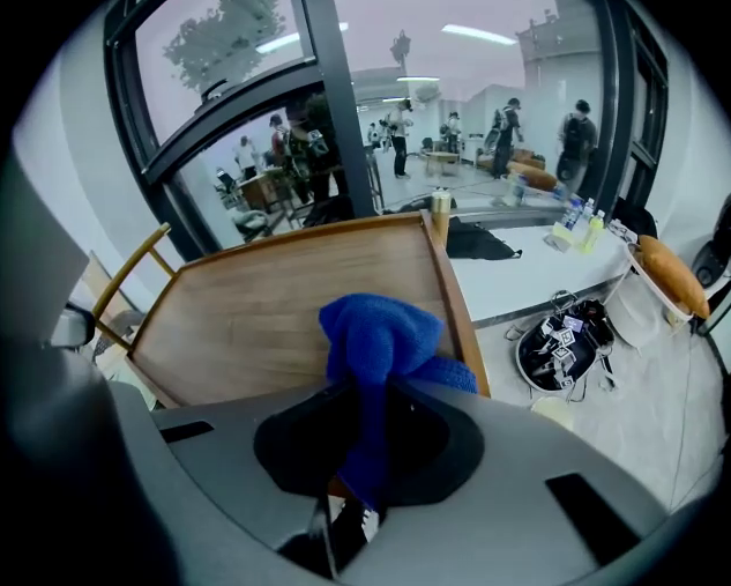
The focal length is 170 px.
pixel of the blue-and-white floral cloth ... Not found
